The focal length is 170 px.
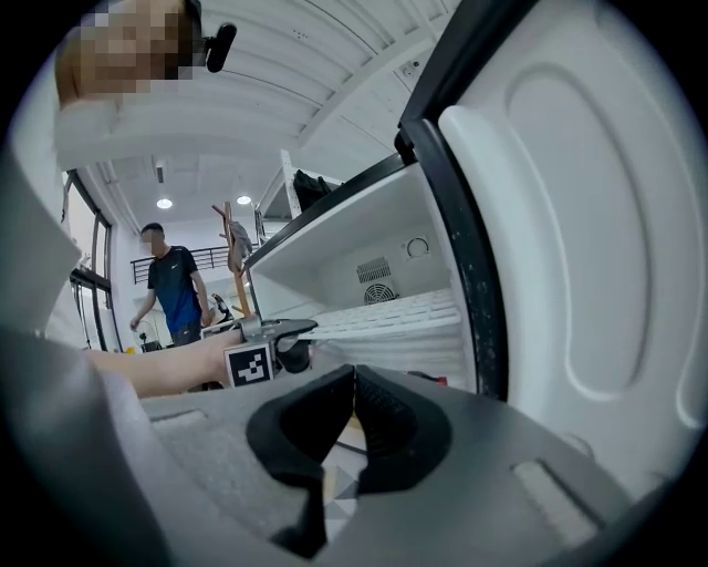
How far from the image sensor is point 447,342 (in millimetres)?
329

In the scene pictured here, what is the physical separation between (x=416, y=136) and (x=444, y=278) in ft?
0.97

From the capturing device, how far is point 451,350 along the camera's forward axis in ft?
1.06

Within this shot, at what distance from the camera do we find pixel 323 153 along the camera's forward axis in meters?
1.84

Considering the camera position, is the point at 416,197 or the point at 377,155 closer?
the point at 416,197

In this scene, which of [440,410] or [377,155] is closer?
[440,410]

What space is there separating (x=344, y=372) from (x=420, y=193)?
210 mm

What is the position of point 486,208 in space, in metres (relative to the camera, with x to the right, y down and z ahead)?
(0.064, -0.035, 0.064)

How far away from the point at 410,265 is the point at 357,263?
136 millimetres

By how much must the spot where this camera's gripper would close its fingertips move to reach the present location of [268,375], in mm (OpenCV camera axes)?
(-89, 52, 54)

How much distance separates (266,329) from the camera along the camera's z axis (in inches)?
9.23

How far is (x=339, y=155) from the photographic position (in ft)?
6.58

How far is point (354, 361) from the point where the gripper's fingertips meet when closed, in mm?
415

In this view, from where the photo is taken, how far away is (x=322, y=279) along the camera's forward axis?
0.49m

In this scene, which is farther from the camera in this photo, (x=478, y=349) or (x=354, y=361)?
(x=354, y=361)

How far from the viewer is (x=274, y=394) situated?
2.50 inches

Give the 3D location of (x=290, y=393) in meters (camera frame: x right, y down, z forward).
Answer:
(-0.029, 0.051, 0.066)

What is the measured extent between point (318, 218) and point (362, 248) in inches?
8.01

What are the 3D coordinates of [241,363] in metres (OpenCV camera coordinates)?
(-0.114, 0.082, 0.141)

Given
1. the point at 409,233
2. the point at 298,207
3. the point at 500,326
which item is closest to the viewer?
the point at 500,326

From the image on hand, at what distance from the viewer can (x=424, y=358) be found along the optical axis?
362mm

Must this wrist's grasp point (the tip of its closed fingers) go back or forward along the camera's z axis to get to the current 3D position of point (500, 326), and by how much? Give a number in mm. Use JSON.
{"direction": "back", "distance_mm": 33}

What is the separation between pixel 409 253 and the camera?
0.36m

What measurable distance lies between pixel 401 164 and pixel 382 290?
0.29 m

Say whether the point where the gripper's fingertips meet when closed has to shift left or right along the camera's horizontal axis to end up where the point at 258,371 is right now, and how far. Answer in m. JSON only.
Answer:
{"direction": "left", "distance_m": 0.095}

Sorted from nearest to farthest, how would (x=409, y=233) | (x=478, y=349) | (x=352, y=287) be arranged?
(x=478, y=349)
(x=409, y=233)
(x=352, y=287)

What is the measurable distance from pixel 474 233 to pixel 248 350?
211 millimetres
